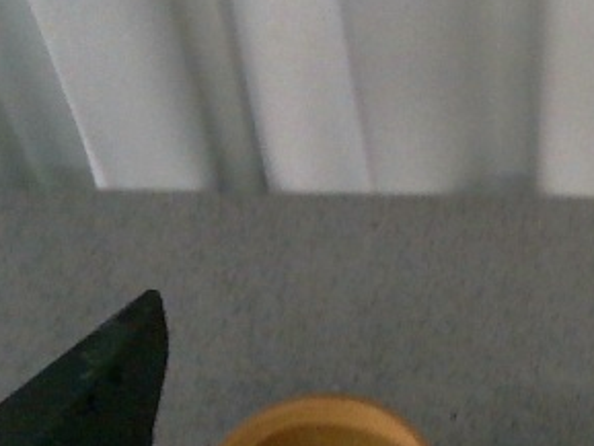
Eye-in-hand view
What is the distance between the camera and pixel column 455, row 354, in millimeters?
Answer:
Depth: 470 millimetres.
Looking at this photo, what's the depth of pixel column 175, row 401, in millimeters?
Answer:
475 millimetres.
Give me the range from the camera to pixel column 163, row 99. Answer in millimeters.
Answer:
Pixel column 163, row 99 sits about 563 millimetres away.
